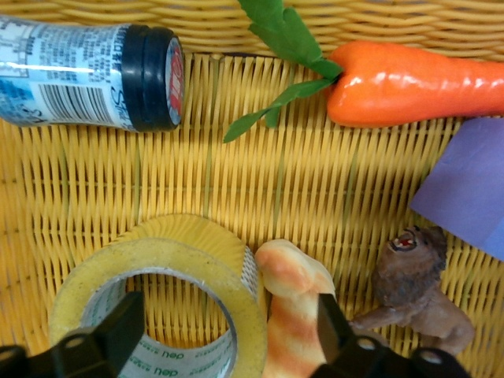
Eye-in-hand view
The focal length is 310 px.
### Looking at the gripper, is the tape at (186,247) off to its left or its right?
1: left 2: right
1

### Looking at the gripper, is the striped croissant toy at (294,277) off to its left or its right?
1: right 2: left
1

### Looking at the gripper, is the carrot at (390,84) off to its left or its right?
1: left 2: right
2

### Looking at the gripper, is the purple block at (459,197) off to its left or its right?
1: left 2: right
2

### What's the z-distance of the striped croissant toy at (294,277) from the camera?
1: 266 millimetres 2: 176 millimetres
2

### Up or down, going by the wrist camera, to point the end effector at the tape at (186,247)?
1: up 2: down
1

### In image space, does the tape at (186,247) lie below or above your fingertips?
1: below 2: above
2

